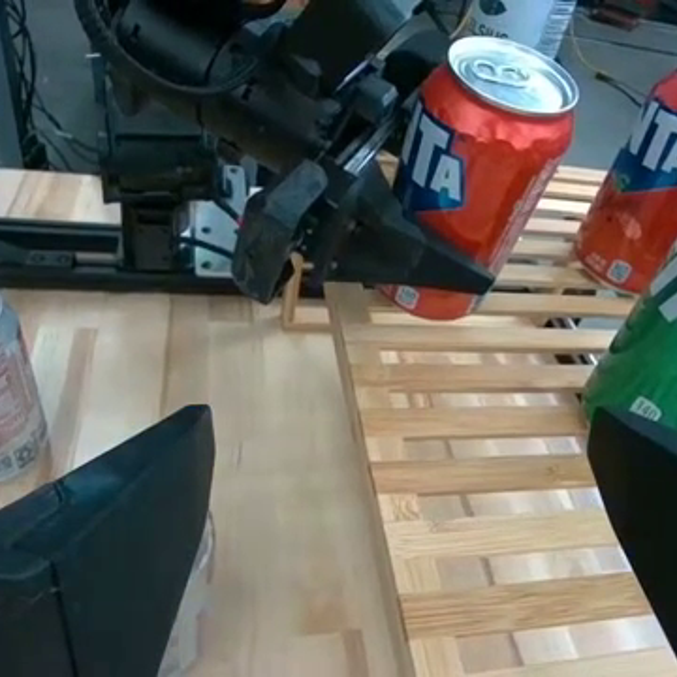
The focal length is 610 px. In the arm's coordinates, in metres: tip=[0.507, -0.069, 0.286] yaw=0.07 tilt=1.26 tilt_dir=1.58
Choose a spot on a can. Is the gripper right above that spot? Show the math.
Can: pixel (469, 172)
Where the gripper would land: below the image
Gap right in the image: about 0.035 m
Gap up in the image: about 0.154 m
Image right, in the arm's axes = (cos(yaw), sin(yaw)) = (cos(0.07), sin(0.07)) = (0.998, 0.070)
Image up, in the arm's axes = (-sin(yaw), cos(yaw)) = (-0.070, 0.998)
Move = gap right * image right + gap up * image up = 0.035 * (0.998, 0.070) + 0.154 * (-0.070, 0.998) = (0.024, 0.156) m
Target = tip + move = (0.507, -0.069) + (0.024, 0.156) = (0.531, 0.087) m
Distance to move = sqrt(0.024^2 + 0.156^2) = 0.158 m
Lined up (within 0.02 m)? 0.158 >= 0.02, so no
